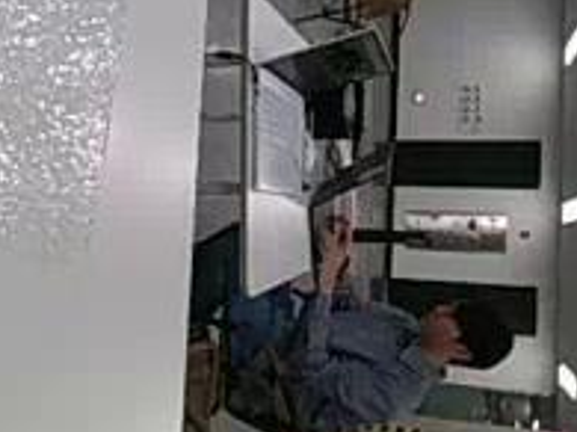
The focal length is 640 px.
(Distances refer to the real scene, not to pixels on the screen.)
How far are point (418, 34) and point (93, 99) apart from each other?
25.458 feet

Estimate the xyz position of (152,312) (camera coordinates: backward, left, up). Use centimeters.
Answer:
(-58.7, 12.6, -8.8)

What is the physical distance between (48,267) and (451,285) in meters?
7.708

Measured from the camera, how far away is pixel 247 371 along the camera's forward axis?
72.44 inches

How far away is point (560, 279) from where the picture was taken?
770.8cm

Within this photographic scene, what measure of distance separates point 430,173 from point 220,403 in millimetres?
6252

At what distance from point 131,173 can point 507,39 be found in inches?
304.62

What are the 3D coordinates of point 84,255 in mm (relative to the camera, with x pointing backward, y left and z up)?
(-471, 153, -30)

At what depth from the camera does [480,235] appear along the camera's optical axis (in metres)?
7.720

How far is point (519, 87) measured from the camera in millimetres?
7525

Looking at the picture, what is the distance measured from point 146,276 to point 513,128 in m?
7.578

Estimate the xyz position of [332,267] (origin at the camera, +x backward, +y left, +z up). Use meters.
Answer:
(-1.847, -0.123, -0.147)

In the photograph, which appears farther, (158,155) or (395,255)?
(395,255)

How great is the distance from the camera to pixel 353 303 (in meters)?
2.086

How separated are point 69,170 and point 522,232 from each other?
25.448 ft

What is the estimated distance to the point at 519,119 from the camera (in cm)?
755.0

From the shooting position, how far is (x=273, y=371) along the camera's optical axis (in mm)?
1832

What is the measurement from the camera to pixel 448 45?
25.112 ft

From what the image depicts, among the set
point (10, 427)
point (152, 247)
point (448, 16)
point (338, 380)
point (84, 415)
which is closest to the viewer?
point (10, 427)

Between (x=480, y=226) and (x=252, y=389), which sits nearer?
(x=252, y=389)

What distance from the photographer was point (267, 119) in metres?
1.296

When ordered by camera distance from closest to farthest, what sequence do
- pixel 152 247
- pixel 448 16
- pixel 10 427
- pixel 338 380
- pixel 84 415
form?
1. pixel 10 427
2. pixel 84 415
3. pixel 152 247
4. pixel 338 380
5. pixel 448 16

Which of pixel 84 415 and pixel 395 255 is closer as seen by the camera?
pixel 84 415
